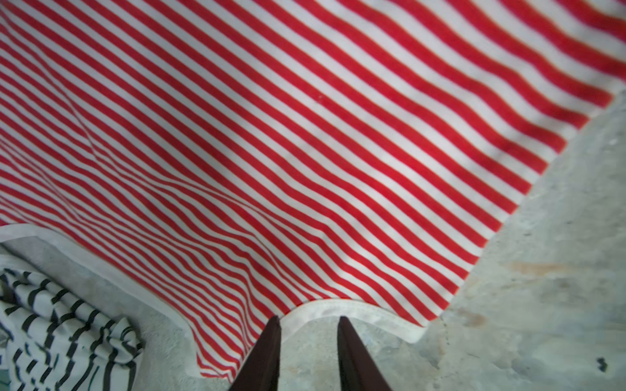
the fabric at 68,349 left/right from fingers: left: 225 millimeters
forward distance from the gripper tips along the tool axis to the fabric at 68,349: 59 millimeters
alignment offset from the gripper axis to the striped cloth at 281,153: left: 16 millimeters; up: 52 millimeters
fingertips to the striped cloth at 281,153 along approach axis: 60 millimeters
